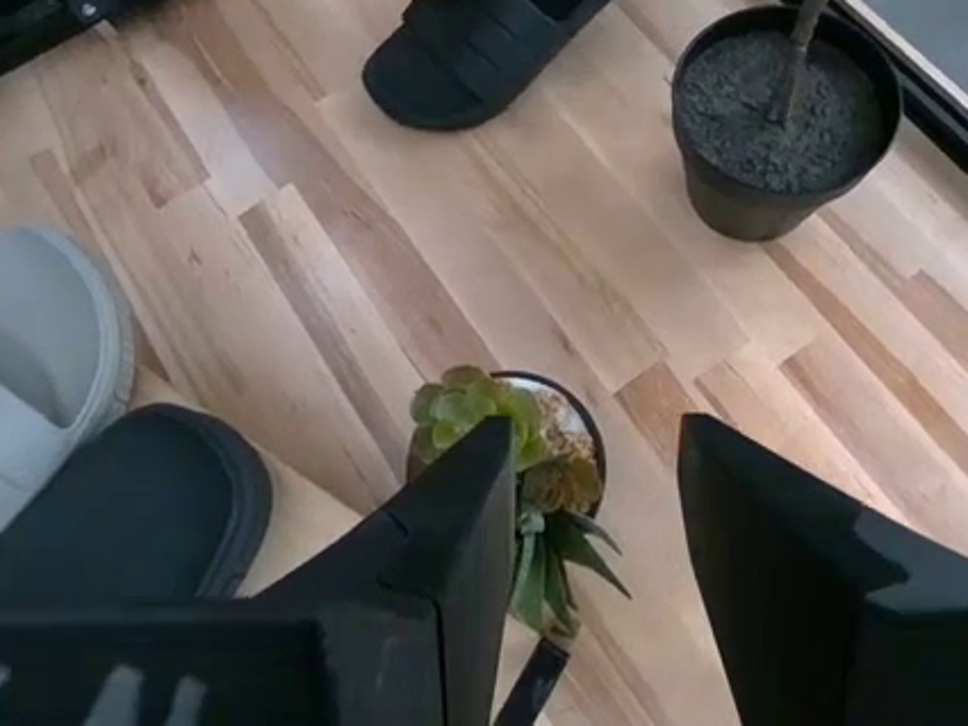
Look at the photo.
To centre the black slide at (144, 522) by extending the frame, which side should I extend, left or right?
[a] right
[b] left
[b] left

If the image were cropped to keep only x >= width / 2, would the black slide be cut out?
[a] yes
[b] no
[a] yes

